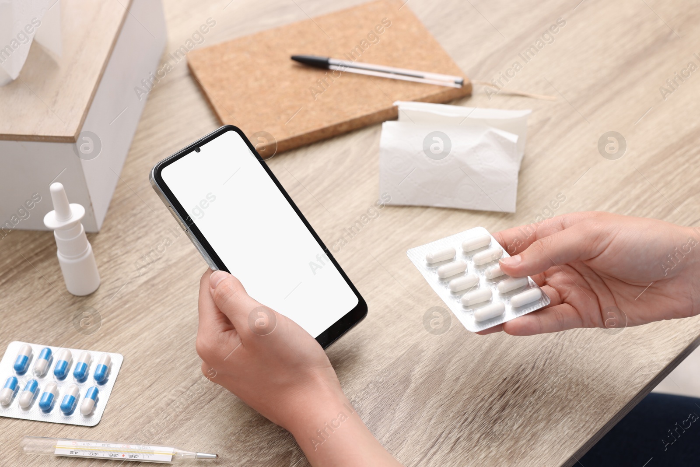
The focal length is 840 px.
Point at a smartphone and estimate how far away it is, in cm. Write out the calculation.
Position in the image: (257, 232)
Opposite edges: (180, 152), (348, 328)
Apparent size = sqrt((348 - 180)**2 + (328 - 152)**2) = 243 px
Physical size ~ 16.9 cm
Depth = focal length * physical size / apparent size = 840 * 16.9 / 243 = 58.4 cm
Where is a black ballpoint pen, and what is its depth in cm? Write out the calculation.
Position in the image: (379, 71)
Opposite edges: (291, 58), (463, 83)
Apparent size = sqrt((463 - 291)**2 + (83 - 58)**2) = 174 px
Physical size ~ 15.3 cm
Depth = focal length * physical size / apparent size = 840 * 15.3 / 174 = 73.9 cm
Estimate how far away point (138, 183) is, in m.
0.679
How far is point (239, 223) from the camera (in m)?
0.581
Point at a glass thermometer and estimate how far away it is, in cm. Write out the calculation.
Position in the image: (108, 450)
Opposite edges: (19, 443), (217, 457)
Apparent size = sqrt((217 - 19)**2 + (457 - 443)**2) = 198 px
Physical size ~ 12.6 cm
Depth = focal length * physical size / apparent size = 840 * 12.6 / 198 = 53.5 cm
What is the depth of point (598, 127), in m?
0.721
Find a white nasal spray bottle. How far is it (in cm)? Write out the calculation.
Position in the image: (72, 244)
Opposite edges: (55, 183), (86, 293)
Apparent size = sqrt((86 - 55)**2 + (293 - 183)**2) = 114 px
Physical size ~ 8.0 cm
Depth = focal length * physical size / apparent size = 840 * 8.0 / 114 = 58.9 cm
